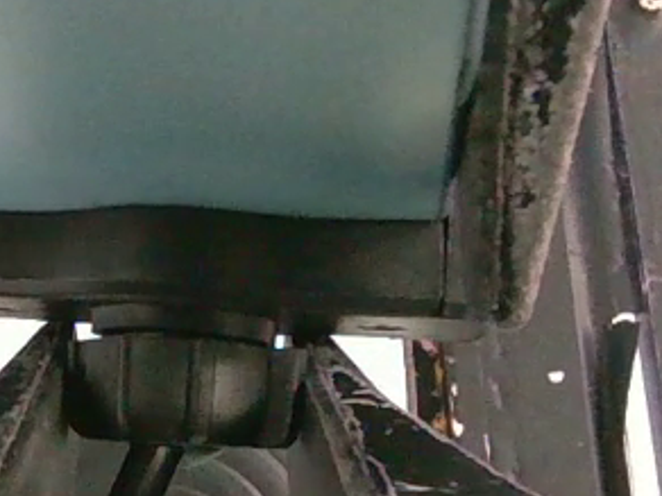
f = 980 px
Can you tell how far the surface at (595, 363) is from the camera, in cm? Roughly is fine. Approximately 31 cm.
what depth is the surface at (26, 374) at
Give it in cm. Roughly is fine. Approximately 11 cm.
Give the depth of the surface at (601, 127) relative to the camera. Give it in cm. Roughly is fine. Approximately 32 cm.
From the camera, how far is the surface at (150, 19), in cm? Roughly is fine. Approximately 7 cm.
